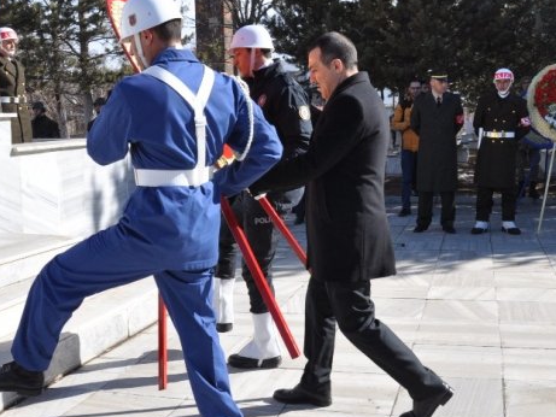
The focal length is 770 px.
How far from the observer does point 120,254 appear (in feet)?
10.6

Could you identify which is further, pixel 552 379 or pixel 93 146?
pixel 552 379

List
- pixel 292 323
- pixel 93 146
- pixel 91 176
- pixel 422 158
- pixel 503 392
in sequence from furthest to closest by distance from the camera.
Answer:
pixel 422 158 > pixel 91 176 > pixel 292 323 > pixel 503 392 > pixel 93 146

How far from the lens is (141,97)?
3121 mm

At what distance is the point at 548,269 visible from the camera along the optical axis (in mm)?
7514

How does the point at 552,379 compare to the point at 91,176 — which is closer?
the point at 552,379

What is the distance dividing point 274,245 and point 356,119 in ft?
4.90

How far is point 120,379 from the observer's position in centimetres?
459

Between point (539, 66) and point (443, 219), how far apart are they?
5.73 meters

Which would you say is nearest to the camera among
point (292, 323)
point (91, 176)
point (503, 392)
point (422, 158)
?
point (503, 392)

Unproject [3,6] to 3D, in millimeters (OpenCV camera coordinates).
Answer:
(-7472, -5489, 20994)

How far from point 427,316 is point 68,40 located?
1827cm

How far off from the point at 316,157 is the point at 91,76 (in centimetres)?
1981

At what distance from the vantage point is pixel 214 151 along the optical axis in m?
3.42

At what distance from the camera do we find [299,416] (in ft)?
13.1

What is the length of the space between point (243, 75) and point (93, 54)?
19017mm

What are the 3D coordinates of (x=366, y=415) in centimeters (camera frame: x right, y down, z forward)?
(46, 107, 399)

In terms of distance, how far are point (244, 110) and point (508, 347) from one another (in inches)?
103

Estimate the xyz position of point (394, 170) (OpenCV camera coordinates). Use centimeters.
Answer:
(265, -86, 1744)

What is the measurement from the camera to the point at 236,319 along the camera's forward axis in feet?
19.2

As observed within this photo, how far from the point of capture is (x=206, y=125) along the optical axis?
3.32 m

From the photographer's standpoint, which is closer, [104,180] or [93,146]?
[93,146]

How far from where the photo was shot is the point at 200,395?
3.36 meters
